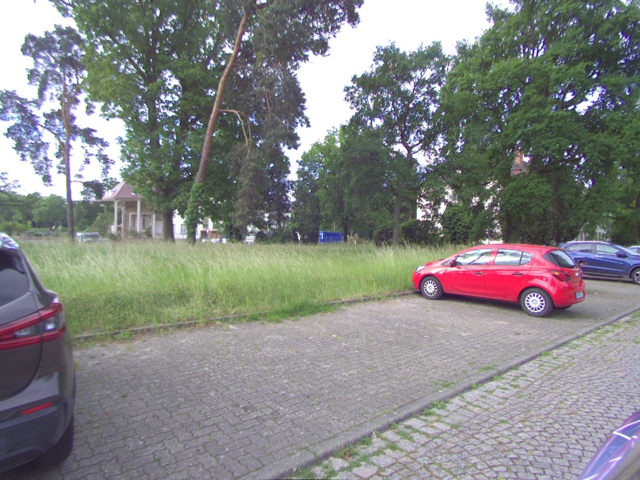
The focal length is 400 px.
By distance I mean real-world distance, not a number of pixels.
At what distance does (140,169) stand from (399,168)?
60.9ft

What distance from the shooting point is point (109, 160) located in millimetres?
39711

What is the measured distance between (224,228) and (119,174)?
27.5m

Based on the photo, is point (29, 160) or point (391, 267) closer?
point (391, 267)

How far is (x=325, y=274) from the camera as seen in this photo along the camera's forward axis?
10526 mm

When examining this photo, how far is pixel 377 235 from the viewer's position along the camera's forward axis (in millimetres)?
45763

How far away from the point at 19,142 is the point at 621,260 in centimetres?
4688

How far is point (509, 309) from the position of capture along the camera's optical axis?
9073mm

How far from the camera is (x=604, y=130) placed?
32.9 meters

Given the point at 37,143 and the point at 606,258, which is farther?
the point at 37,143

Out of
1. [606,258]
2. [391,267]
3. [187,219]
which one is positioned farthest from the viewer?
[187,219]

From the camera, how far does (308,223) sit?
57.4m

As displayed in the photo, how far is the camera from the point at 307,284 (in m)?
9.45

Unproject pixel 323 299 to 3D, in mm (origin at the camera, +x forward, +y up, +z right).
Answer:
(8813, -1257, 82)

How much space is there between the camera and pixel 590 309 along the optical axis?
30.7 feet

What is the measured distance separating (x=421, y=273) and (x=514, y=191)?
28888 mm

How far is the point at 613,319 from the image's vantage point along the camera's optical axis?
8273 millimetres

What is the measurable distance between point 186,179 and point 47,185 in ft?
62.9

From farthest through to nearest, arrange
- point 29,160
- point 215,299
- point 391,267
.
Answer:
point 29,160 → point 391,267 → point 215,299

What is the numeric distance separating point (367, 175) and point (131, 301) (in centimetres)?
3133

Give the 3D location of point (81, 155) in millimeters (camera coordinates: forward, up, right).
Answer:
(40425, 8445, -24876)

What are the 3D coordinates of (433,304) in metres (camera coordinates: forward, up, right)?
(9.12, -1.41, 2.57)

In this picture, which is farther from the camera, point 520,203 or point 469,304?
point 520,203
